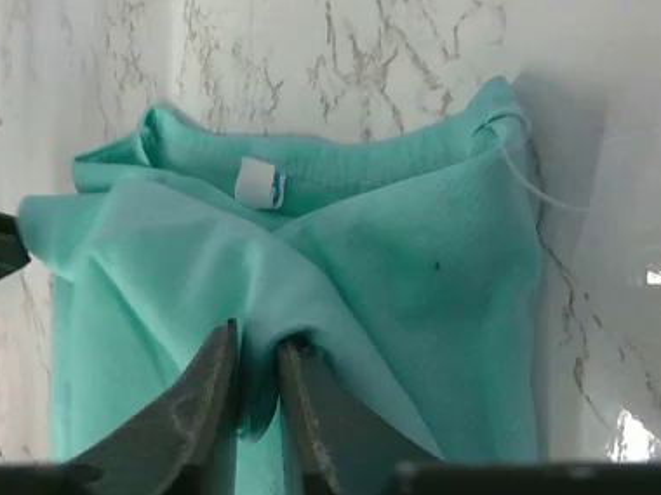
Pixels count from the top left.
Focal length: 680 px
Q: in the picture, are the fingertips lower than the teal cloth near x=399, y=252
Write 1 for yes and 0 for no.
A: 1
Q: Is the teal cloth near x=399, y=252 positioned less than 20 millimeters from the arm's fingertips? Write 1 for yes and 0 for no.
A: 0
